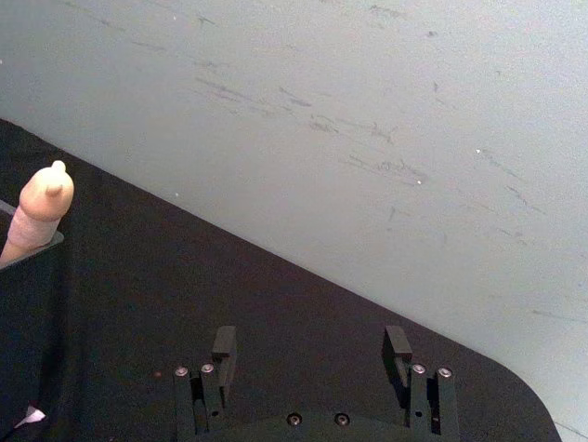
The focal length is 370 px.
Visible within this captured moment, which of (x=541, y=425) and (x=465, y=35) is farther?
(x=541, y=425)

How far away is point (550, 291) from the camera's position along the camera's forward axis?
1.266 ft

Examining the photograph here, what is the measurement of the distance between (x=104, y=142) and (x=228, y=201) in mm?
186

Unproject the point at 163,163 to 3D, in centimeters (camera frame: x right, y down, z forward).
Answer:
(-16.4, -7.3, 46.2)

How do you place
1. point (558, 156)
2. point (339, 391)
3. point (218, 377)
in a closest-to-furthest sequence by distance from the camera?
point (218, 377) < point (339, 391) < point (558, 156)

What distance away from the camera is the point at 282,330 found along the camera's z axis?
343 millimetres

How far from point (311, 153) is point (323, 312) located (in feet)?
0.567

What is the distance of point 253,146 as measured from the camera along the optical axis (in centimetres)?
42.2

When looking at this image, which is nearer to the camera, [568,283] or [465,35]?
[465,35]

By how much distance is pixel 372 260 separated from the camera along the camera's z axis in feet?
1.407

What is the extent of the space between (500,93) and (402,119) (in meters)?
0.089

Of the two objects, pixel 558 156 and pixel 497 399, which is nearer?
pixel 558 156

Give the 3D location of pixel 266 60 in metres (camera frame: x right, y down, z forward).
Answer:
(-0.029, -0.168, 0.384)

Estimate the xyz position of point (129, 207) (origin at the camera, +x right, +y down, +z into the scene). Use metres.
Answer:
(-0.192, -0.015, 0.425)

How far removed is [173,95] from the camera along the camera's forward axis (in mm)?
427

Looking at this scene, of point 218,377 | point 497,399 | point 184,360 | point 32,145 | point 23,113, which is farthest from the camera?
point 23,113

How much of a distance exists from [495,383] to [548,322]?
3.58 inches

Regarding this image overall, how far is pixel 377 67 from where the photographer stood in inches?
14.05

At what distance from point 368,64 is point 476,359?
1.116 feet

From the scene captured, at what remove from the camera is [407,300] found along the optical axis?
435 millimetres

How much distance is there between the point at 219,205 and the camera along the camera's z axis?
1.510 ft

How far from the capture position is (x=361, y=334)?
1.240 feet
